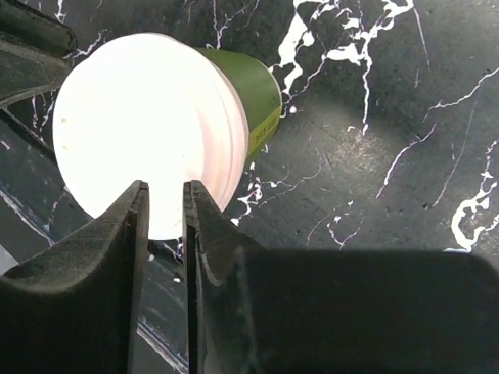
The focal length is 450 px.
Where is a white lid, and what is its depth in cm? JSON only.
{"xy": [150, 126], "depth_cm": 17.8}
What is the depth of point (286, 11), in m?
0.26
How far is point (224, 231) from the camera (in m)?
0.10
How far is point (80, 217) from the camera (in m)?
0.38
